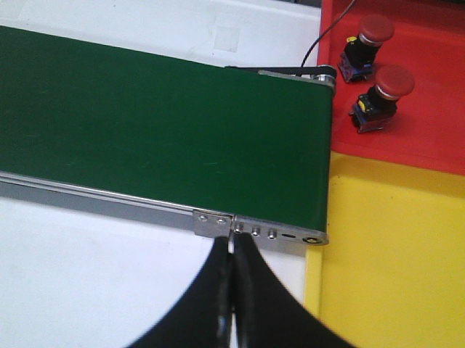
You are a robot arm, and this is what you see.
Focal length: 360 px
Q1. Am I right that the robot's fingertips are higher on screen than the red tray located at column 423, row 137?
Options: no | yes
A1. no

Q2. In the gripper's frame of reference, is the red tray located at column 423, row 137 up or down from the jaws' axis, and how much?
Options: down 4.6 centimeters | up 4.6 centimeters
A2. down 4.6 centimeters

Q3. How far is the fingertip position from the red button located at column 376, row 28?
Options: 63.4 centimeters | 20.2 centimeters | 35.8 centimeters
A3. 35.8 centimeters

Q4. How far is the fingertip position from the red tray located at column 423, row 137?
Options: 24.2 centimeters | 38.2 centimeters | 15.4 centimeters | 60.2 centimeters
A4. 38.2 centimeters

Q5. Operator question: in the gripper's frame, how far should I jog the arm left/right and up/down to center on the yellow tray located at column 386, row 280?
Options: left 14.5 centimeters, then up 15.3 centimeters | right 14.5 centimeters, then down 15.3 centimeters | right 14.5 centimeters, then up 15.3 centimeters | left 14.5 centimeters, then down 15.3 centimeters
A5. right 14.5 centimeters, then down 15.3 centimeters

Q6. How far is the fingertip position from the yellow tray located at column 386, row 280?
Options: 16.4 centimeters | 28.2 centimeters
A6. 28.2 centimeters

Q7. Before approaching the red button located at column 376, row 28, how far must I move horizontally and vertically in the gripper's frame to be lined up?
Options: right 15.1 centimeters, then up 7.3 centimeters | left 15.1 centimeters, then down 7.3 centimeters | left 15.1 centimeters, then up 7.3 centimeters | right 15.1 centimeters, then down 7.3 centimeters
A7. right 15.1 centimeters, then up 7.3 centimeters

